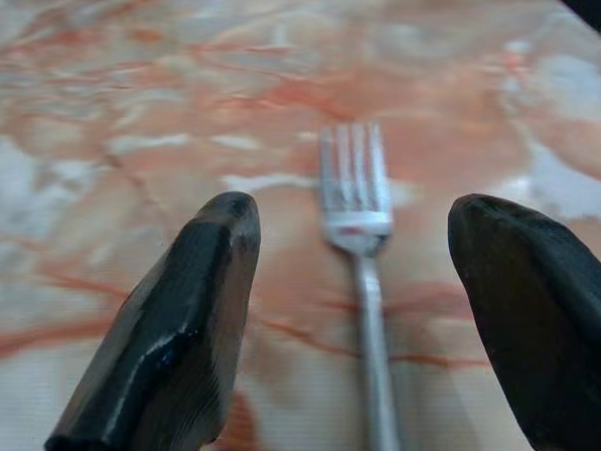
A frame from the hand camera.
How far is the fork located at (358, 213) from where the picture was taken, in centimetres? about 14.3 centimetres
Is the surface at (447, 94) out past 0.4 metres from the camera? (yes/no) no
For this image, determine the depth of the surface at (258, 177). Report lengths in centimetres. about 16.3 centimetres
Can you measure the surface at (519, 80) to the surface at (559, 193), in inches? about 3.2 inches
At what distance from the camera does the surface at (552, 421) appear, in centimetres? about 6.4 centimetres
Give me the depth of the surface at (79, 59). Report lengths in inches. about 9.9 inches
